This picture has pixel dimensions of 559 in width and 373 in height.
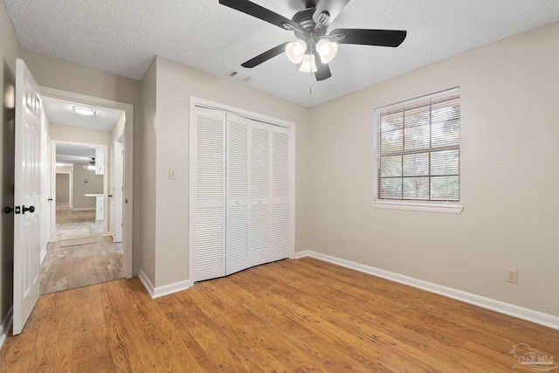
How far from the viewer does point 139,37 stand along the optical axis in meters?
2.32

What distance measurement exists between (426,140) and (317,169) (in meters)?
1.66

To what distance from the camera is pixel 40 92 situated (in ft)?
8.12

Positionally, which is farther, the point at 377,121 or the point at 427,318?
the point at 377,121

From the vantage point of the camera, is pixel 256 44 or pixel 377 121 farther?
pixel 377 121

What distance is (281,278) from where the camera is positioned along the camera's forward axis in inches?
125

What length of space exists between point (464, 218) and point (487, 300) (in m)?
0.79

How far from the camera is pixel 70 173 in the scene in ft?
42.7

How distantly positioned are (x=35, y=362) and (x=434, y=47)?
4133 millimetres

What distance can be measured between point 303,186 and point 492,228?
2.51m

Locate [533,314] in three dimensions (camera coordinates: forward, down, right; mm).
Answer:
(2160, 1118, 2210)

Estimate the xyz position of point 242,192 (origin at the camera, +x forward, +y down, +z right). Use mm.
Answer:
(3438, 85, -514)

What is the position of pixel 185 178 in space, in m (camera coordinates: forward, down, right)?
(2.84, -0.09, -1.08)

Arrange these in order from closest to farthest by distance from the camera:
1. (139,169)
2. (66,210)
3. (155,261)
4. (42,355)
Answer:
(42,355), (155,261), (139,169), (66,210)

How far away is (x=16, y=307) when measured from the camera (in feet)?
6.05

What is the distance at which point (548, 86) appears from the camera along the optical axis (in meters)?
2.12

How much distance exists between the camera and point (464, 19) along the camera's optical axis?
2.07 m

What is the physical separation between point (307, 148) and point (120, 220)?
13.2 feet

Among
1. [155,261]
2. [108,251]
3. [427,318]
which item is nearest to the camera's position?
[427,318]

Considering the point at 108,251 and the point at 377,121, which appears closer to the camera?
the point at 377,121

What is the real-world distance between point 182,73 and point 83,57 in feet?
3.32

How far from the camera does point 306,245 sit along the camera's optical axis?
4.26 m

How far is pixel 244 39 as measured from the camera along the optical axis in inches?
93.0
